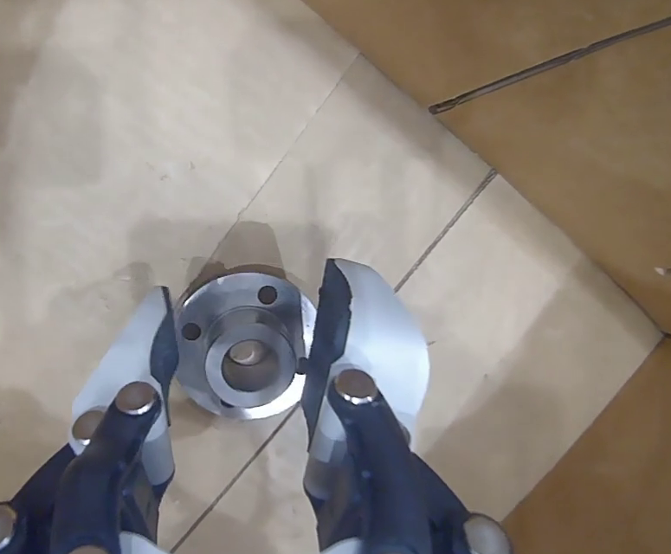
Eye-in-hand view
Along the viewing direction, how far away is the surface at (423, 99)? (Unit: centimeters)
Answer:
Approximately 14.0 cm.
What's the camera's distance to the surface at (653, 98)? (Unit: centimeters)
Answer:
That's 8.7 cm.
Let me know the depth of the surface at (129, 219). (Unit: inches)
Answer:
5.0 in, roughly.
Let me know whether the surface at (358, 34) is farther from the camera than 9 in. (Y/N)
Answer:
N
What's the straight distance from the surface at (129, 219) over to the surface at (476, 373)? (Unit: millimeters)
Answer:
roughly 141 mm
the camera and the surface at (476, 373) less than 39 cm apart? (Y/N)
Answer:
Y
